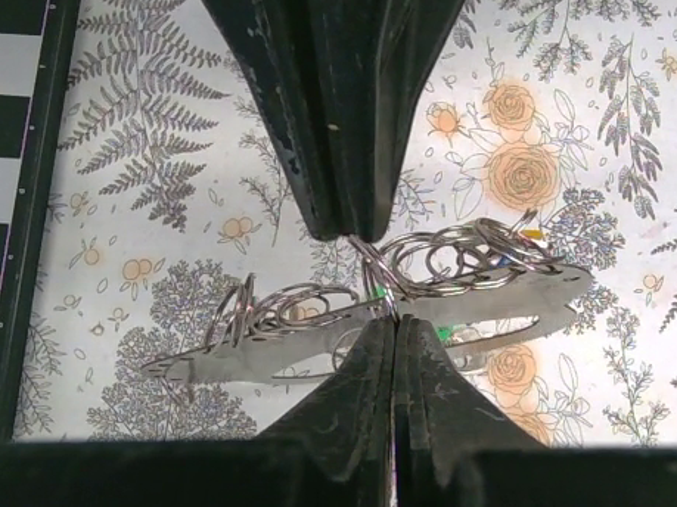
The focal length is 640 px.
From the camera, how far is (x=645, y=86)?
0.347m

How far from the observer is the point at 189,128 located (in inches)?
14.74

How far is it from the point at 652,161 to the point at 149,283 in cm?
28.9

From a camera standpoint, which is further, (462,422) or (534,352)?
(534,352)

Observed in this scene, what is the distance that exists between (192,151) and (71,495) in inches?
13.89

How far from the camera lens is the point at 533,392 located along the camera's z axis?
0.328 m

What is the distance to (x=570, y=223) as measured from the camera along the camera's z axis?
0.340 m

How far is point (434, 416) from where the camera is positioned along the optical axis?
0.085 metres

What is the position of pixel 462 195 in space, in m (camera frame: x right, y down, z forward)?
(0.070, -0.033, 0.350)

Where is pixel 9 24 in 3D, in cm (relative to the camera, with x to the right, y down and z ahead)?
(-18.2, -12.8, 37.5)

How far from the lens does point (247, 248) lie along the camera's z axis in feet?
1.179

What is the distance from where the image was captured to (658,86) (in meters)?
0.346

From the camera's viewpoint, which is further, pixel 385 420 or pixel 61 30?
pixel 61 30

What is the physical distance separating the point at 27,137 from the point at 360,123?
31.4cm

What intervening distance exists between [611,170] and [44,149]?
1.027 feet

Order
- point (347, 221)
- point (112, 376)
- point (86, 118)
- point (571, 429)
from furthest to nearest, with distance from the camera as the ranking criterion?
point (86, 118), point (112, 376), point (571, 429), point (347, 221)

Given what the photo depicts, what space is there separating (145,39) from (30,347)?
18.6cm

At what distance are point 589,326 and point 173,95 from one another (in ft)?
0.883

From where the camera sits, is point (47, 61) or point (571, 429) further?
point (47, 61)

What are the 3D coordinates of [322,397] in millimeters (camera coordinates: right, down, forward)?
(-2, 21, 94)

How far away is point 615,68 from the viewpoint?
35.0cm

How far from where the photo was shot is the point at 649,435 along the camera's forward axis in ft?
1.041

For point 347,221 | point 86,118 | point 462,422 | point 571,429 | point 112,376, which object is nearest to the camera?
point 462,422
